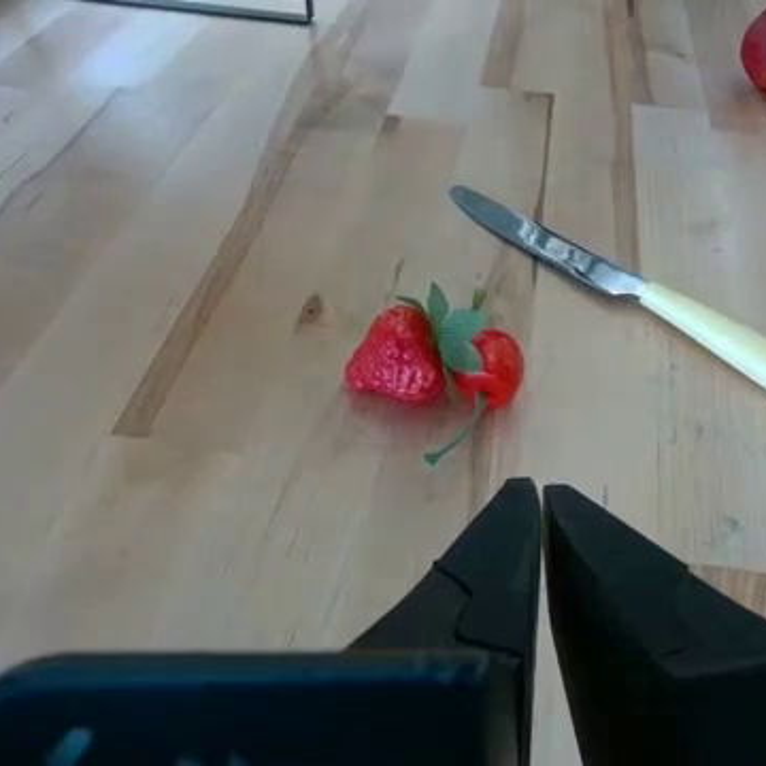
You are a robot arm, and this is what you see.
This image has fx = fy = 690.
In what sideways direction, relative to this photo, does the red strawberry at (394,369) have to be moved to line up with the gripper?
right
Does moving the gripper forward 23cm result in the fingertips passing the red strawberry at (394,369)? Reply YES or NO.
YES
